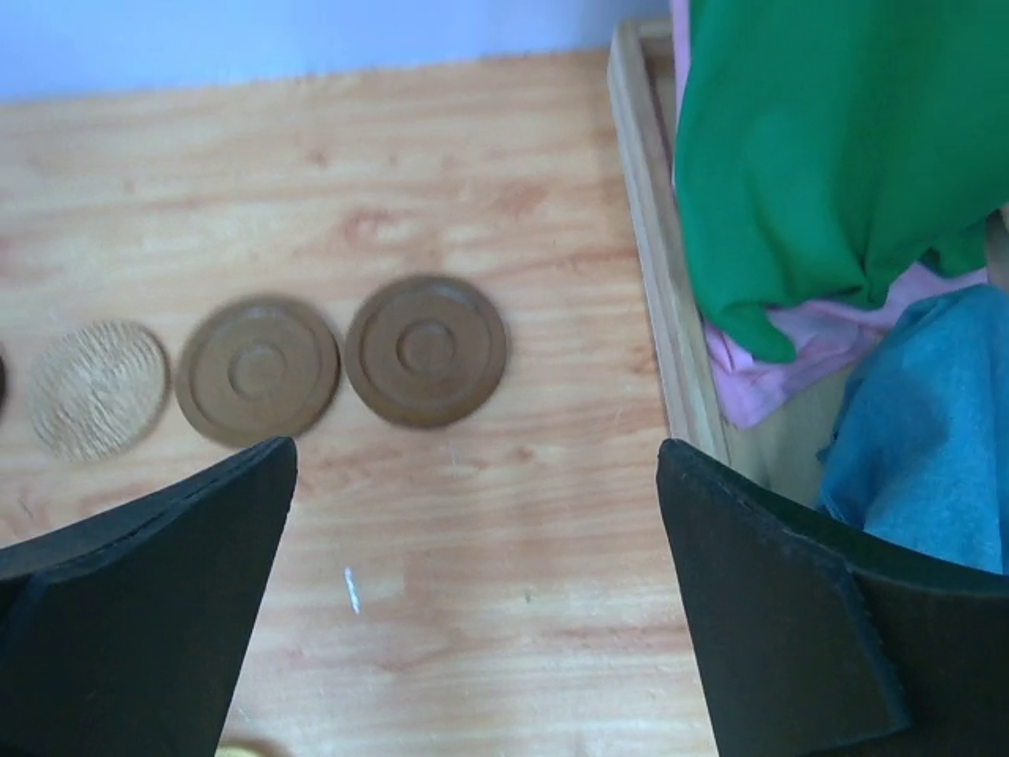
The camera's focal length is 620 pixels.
Teleop here, how wide is the ringed dark coaster at <426, 339> so I can set the jaws? Tell me briefly.
Around 4.3 inches across.

Width across the tan woven coaster at <100, 382>, please. Tell me briefly.
Somewhere near 3.6 inches.

Which of the blue cloth and the ringed dark coaster at <426, 339> is at the front, depth-wise? Tell me briefly.
It looks like the blue cloth is nearer.

